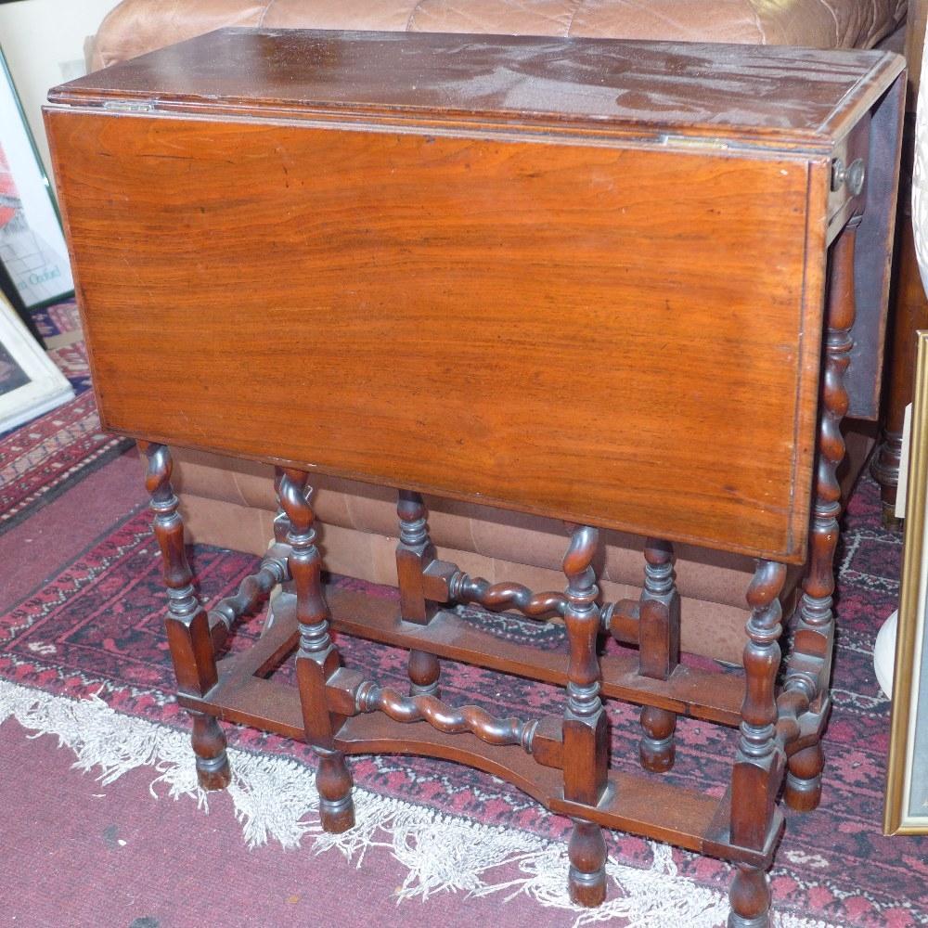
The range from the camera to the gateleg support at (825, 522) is 1.9 m.
